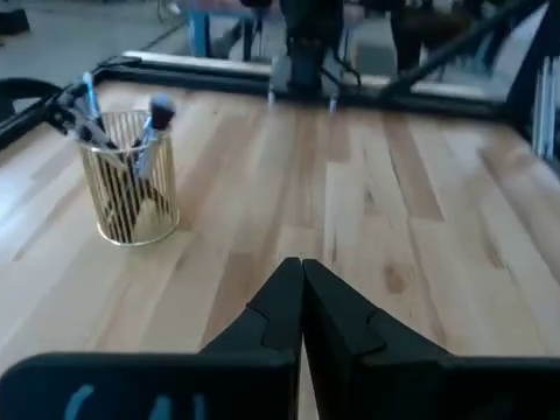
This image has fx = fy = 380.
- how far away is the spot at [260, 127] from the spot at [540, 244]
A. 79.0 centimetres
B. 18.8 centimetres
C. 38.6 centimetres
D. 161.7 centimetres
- C.
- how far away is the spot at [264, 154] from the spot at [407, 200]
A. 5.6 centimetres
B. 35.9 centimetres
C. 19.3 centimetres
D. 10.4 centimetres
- C.
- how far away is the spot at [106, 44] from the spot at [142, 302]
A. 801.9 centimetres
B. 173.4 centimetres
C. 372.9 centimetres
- C.
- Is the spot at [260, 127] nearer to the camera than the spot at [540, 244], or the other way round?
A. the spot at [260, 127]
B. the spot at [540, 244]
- B.
